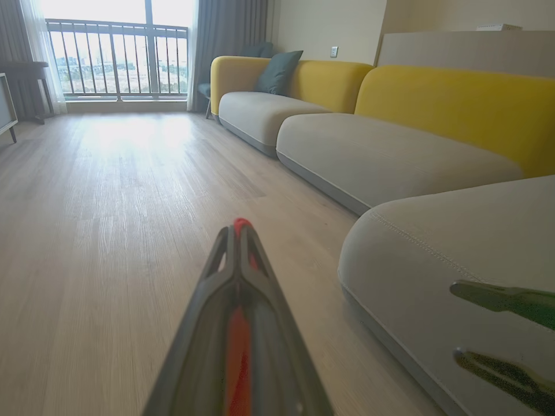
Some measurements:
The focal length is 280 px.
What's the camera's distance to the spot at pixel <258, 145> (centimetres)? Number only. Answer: 211.8
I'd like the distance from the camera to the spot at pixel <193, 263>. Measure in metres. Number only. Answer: 0.982
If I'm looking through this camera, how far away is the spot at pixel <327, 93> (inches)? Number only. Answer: 85.3
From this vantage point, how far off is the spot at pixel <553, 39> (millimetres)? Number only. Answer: 1403
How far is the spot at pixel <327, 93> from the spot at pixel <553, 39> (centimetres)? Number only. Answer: 122.8
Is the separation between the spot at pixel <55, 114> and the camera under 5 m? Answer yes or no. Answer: yes
